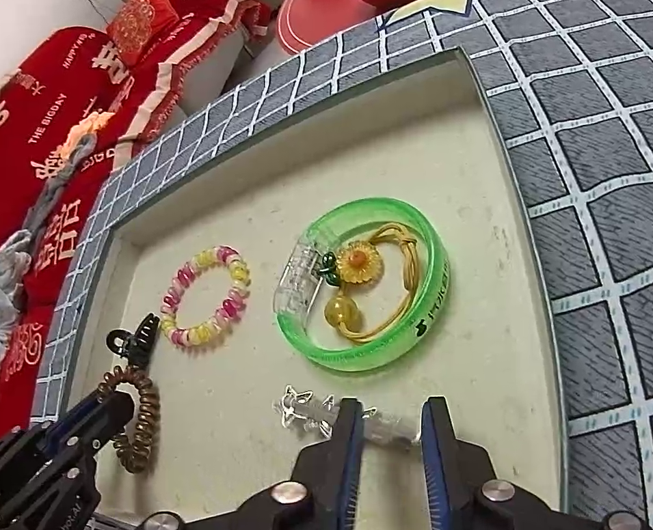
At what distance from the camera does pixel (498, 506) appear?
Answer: 65 millimeters
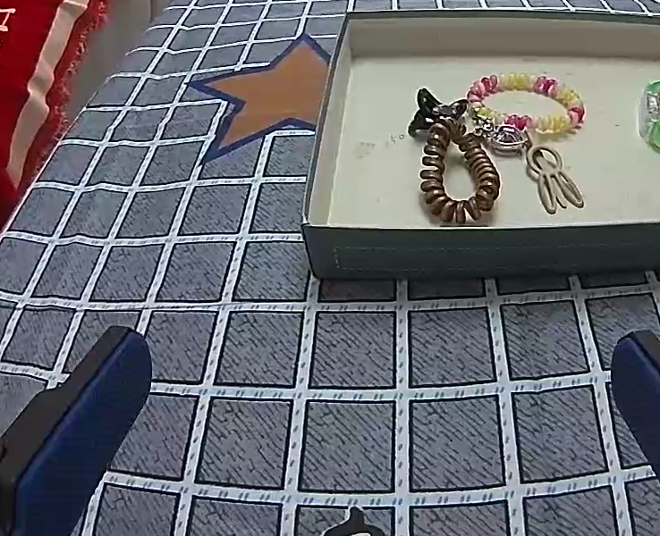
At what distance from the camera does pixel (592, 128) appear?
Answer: 294 millimeters
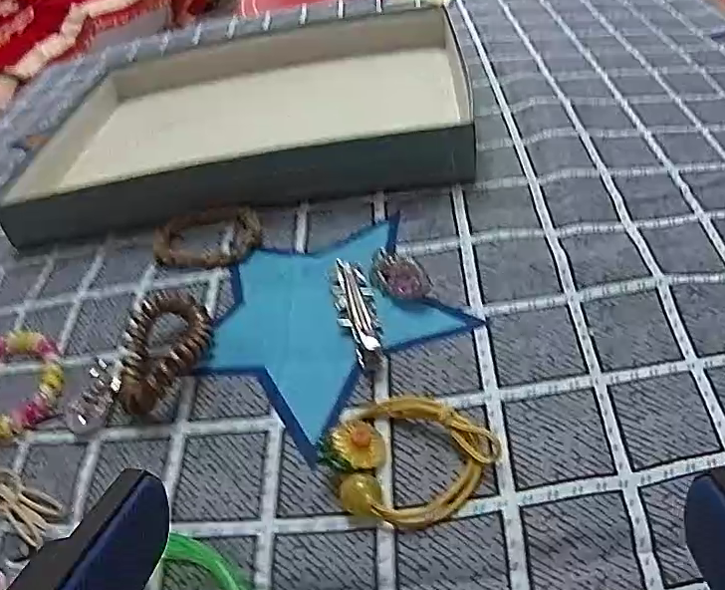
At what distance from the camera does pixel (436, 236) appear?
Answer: 281 millimeters
